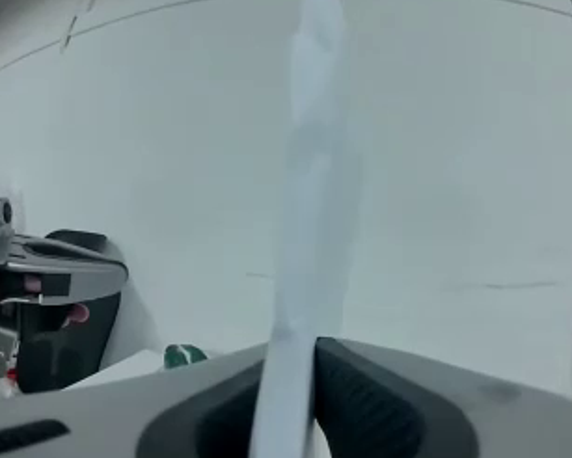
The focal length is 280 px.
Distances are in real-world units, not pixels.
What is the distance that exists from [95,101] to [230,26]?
2.243 ft

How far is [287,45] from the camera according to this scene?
0.88 m

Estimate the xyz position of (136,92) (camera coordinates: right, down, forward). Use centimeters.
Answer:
(-62.2, -54.6, 101.6)

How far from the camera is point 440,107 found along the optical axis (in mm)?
766

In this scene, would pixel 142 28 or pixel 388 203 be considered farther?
pixel 142 28

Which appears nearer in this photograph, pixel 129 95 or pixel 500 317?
pixel 500 317

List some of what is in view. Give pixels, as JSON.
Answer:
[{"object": "sheet", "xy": [315, 112]}]

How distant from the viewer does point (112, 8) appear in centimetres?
108.8

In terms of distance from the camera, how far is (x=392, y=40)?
798mm

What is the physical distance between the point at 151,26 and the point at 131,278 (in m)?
1.07

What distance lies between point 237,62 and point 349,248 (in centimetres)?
76.5

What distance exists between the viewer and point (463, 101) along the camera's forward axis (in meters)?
0.75

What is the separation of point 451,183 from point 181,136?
0.93 meters

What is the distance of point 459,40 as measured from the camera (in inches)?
29.25

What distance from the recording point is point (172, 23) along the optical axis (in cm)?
99.1

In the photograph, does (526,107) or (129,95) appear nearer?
(526,107)

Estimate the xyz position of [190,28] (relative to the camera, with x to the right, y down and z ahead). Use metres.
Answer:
(-0.406, -0.806, 0.968)

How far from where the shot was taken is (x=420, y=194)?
78.4cm
